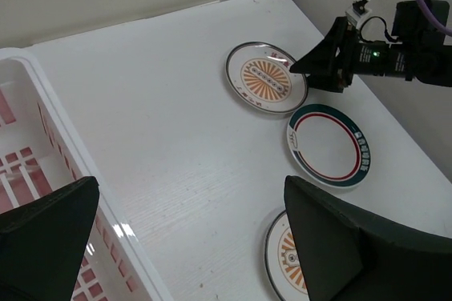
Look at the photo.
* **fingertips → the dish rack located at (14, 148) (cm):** 40
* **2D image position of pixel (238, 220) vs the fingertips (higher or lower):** lower
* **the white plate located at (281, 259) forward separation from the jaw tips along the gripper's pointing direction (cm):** 9
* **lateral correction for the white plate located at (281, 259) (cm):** right: 13
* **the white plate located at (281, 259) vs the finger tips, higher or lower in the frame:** lower
